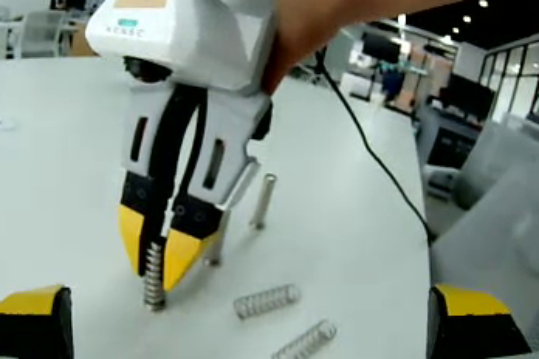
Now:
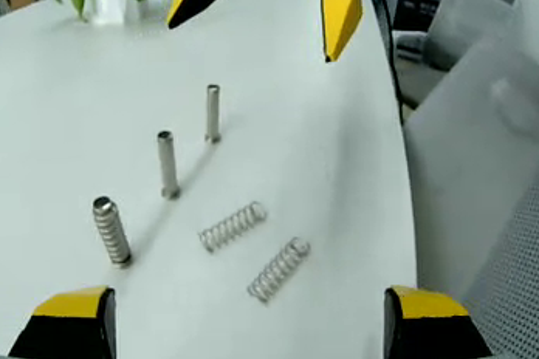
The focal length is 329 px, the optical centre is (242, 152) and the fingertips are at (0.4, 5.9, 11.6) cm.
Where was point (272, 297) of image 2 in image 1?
out of view
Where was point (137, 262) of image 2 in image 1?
[169, 309]
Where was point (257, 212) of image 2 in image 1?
[291, 294]
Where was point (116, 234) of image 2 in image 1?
[159, 277]
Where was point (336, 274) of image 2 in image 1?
out of view
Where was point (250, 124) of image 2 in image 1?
[294, 220]
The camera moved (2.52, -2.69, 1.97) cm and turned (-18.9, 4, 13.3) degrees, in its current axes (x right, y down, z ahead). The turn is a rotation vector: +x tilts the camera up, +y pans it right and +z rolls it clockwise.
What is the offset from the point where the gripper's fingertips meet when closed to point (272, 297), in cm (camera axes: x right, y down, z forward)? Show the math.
Match in image 1: out of view, so can't triangulate
Depth by eye: about 19.5 cm
Right of the camera: about 1.9 cm
Down from the camera: about 9.2 cm
From the fingertips = (right, down, depth) - fingertips = (1.9, 9.2, 19.5) - (0.4, 5.9, 11.6) = (1.5, 3.3, 7.9) cm
Between the fingers? no
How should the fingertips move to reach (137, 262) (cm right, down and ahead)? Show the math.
Match in image 1: (169, 309)
Lens distortion: too large to triangulate
Depth by eye: about 20.9 cm
Right of the camera: about -7.3 cm
Down from the camera: about 7.6 cm
From the fingertips = (right, down, depth) - fingertips = (-7.3, 7.6, 20.9) - (0.4, 5.9, 11.6) = (-7.7, 1.7, 9.3) cm
Between the fingers? no
